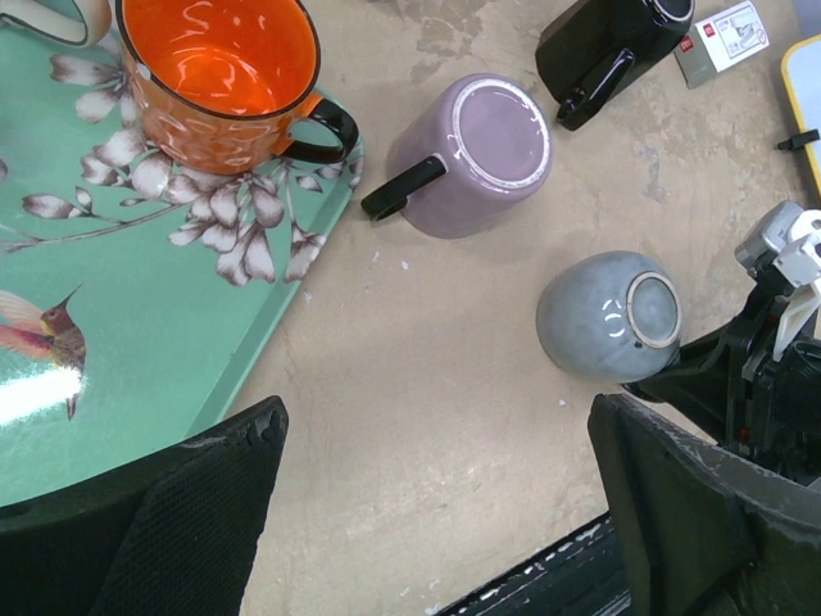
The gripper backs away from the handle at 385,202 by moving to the right.
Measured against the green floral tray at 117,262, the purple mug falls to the right in the image.
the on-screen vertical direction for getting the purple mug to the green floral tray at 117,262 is down
